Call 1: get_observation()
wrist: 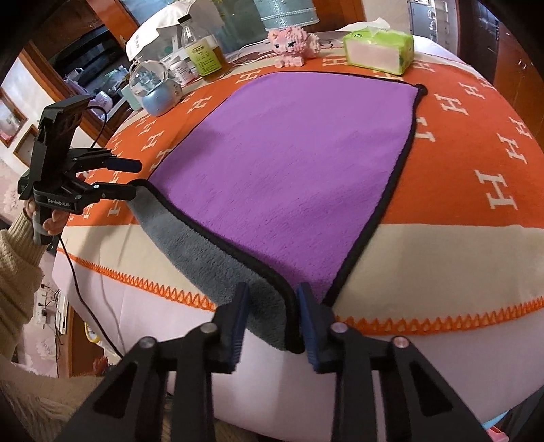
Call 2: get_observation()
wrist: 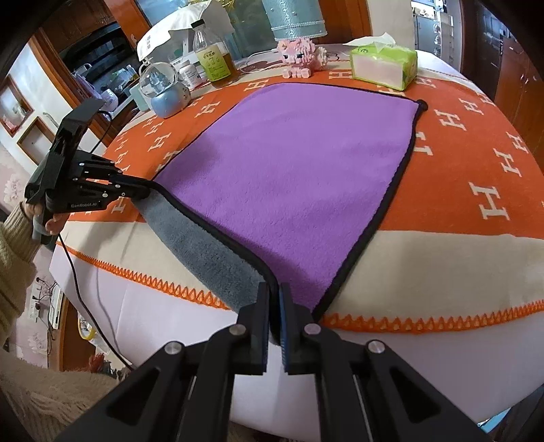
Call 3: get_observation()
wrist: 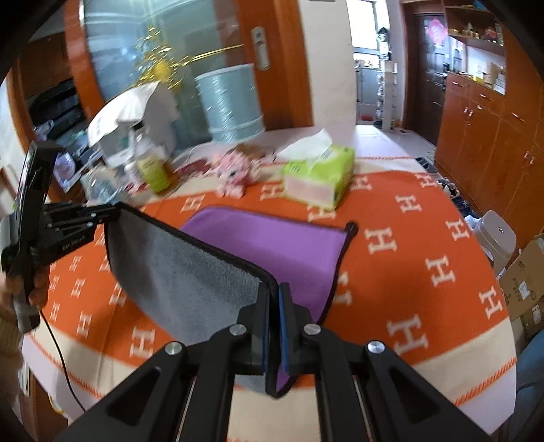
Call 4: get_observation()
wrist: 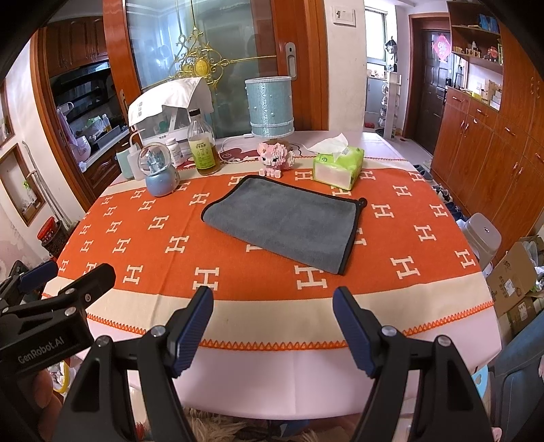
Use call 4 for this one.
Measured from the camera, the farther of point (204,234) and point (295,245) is point (204,234).
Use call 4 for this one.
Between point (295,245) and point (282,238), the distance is 29 millimeters.
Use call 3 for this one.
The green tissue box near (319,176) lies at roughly 314 millimeters from the camera.
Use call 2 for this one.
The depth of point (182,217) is 204 millimeters.
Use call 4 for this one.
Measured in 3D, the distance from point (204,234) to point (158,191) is 234 millimeters.
